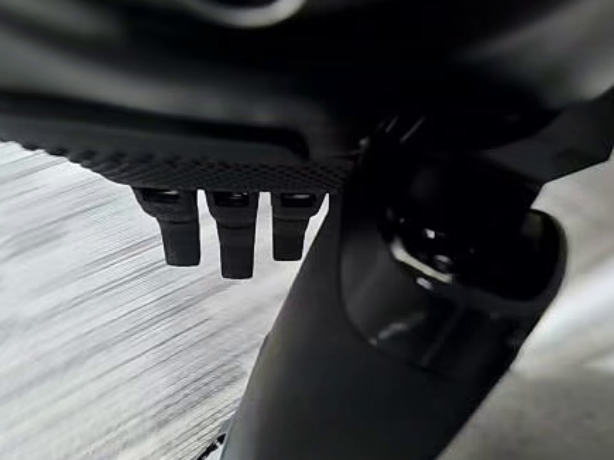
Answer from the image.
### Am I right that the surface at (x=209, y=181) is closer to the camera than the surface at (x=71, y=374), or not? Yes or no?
yes

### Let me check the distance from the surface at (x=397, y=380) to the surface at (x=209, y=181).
roughly 0.057 meters

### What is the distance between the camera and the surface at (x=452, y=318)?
roughly 0.070 meters

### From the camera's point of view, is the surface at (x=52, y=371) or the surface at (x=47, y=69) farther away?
the surface at (x=52, y=371)

